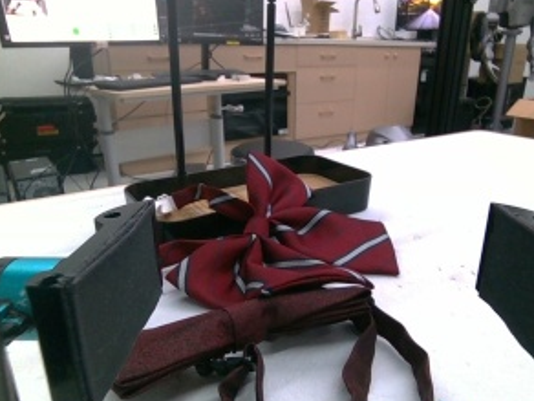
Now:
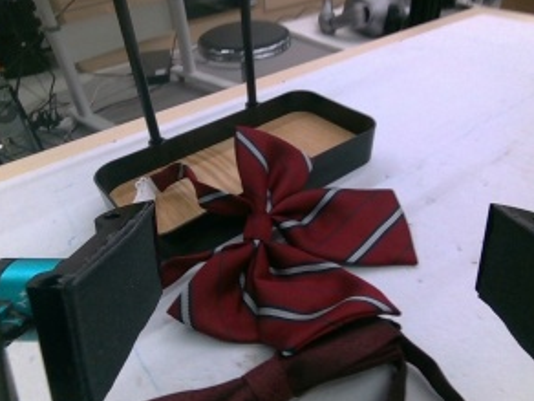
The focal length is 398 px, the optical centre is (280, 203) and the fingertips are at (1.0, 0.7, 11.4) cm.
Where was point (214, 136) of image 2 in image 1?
[232, 181]
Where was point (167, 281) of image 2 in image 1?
[168, 262]
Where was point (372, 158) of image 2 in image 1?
[368, 207]
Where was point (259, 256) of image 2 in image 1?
[254, 247]
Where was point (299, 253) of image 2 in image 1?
[290, 251]
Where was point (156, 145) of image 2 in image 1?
[181, 175]
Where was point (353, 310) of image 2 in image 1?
[329, 271]
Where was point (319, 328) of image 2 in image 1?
[296, 278]
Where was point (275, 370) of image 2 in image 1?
[252, 304]
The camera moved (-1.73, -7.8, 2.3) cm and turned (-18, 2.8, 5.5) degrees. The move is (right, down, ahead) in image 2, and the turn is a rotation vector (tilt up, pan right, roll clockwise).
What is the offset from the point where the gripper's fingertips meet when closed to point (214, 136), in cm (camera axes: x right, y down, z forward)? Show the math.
Same point in image 1: (232, 181)
Lens distortion: small
With the camera's turn undone = (232, 181) rotated by (18, -2.8, -5.5) degrees = (200, 55)
Disparity in y = 55 - 136 = -81 px
Pixels from centre = 55 - 203 = -148 px
Depth = (focal length * move down - pixels from centre * move ahead) / disparity = (398 * (-7.8) - (-148) * 2.3) / (-81) = (-3104.4 - (-340.4)) / (-81) = -2764 / (-81) = 34.1 cm
Right of the camera = (x - centre x) * depth / focal length = (214 - 280) * 34.1 / 398 = -5.7 cm
Down from the camera = (y - centre y) * depth / focal length = (136 - 203) * 34.1 / 398 = -5.7 cm
Offset = (right, down, depth) - fingertips = (-5.7, -5.7, 34.1) - (1.0, 0.7, 11.4) = (-6.7, -6.4, 22.7) cm
Is that point where the fingertips would close? no
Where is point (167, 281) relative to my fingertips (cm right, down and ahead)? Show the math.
Same point in image 1: (168, 262)
Lens distortion: small
With the camera's turn undone = (168, 262) rotated by (18, -2.8, -5.5) degrees = (147, 148)
Disparity in y = 148 - 281 = -133 px
Pixels from centre = 148 - 203 = -55 px
Depth = (focal length * move down - pixels from centre * move ahead) / disparity = (398 * (-7.8) - (-55) * 2.3) / (-133) = (-3104.4 - (-126.5)) / (-133) = -2977.9 / (-133) = 22.4 cm
Right of the camera = (x - centre x) * depth / focal length = (167 - 280) * 22.4 / 398 = -6.4 cm
Down from the camera = (y - centre y) * depth / focal length = (281 - 203) * 22.4 / 398 = 4.4 cm
Offset = (right, down, depth) - fingertips = (-6.4, 4.4, 22.4) - (1.0, 0.7, 11.4) = (-7.4, 3.7, 11.0) cm
Is that point where the fingertips would close? no
